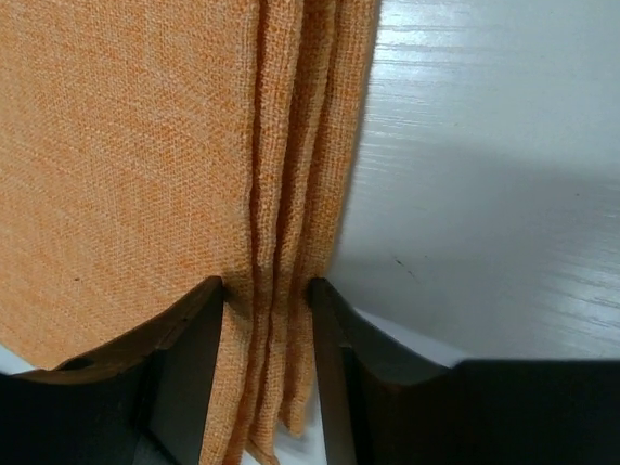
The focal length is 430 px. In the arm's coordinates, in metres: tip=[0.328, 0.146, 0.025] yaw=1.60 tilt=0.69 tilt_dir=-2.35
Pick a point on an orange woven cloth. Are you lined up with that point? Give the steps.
Orange woven cloth: pixel (141, 137)
Going straight down, the gripper lands at: (266, 286)
Gap right in the image ≈ -0.054 m
Gap up in the image ≈ 0.047 m
Image right, in the arm's axes = (cos(yaw), sin(yaw)) = (cos(1.60), sin(1.60)) = (-0.029, 1.000)
Image up, in the arm's axes = (-sin(yaw), cos(yaw)) = (-1.000, -0.029)
Move = gap right · image right + gap up · image up = -0.054 · (-0.029, 1.000) + 0.047 · (-1.000, -0.029) = (-0.045, -0.055) m
Target = tip + move = (0.328, 0.146) + (-0.045, -0.055) = (0.283, 0.091) m
Distance to move = √((-0.045)² + (-0.055)²) = 0.071 m
Lined up (within 0.02 m)? 0.071 ≥ 0.02, so no
